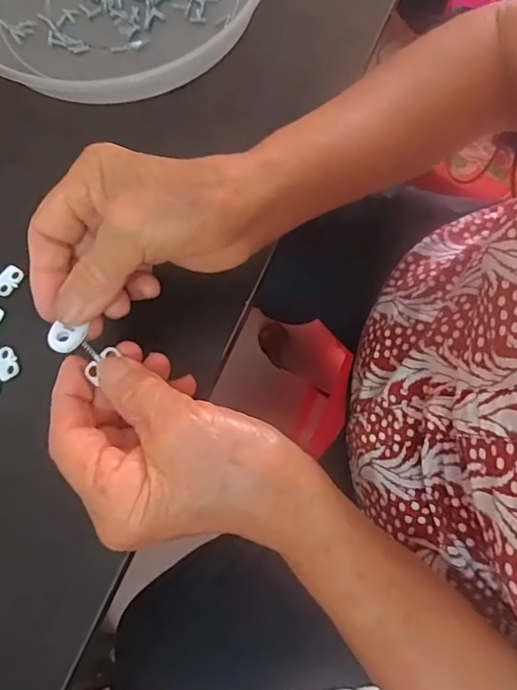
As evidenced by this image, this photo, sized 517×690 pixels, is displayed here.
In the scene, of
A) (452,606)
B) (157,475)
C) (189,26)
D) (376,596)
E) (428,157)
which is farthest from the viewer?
(189,26)

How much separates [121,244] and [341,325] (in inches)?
14.31

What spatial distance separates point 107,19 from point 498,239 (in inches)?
12.64

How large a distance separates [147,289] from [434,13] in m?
1.125

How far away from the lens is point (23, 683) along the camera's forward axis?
0.557 meters

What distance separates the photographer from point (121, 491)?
0.679 ft

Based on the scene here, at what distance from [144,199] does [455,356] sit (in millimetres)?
201

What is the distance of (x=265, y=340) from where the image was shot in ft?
3.163

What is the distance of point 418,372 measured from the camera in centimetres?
33.6

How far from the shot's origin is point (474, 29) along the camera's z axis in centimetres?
26.7

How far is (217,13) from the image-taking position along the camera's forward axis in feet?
1.171

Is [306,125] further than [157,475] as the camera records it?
Yes

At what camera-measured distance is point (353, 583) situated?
231mm

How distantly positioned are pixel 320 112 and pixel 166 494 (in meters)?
0.193

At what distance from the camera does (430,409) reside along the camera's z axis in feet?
1.022

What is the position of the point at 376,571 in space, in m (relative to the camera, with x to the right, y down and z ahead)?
(0.052, 0.096, 0.236)

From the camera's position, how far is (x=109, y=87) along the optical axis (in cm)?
31.8

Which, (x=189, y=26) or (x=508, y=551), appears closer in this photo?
(x=508, y=551)

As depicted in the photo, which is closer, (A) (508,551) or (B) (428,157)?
(A) (508,551)

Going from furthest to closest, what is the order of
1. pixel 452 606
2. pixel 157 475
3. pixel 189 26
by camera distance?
1. pixel 189 26
2. pixel 452 606
3. pixel 157 475

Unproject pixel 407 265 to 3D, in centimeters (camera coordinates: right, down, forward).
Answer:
(11.7, -6.3, 39.6)

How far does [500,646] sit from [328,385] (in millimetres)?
548

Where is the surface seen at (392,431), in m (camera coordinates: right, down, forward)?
(0.090, 0.056, 0.352)
